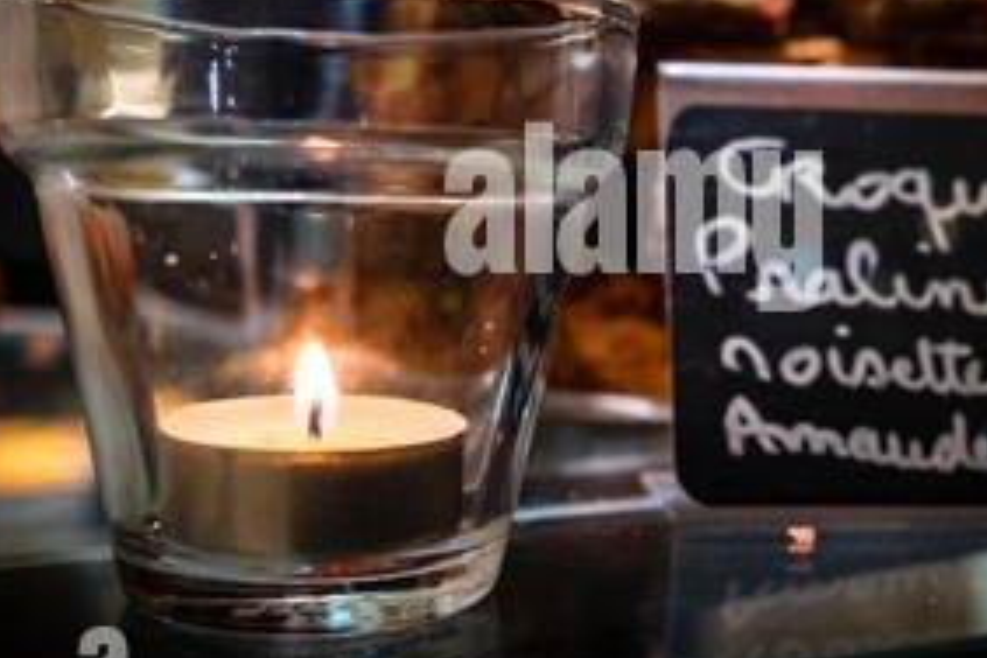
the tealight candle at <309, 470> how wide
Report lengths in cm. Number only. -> 3.6
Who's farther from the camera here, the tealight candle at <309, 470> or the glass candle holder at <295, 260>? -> glass candle holder
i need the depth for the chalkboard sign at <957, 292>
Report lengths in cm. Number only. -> 24.7
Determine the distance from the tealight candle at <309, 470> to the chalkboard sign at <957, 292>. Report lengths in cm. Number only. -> 11.4
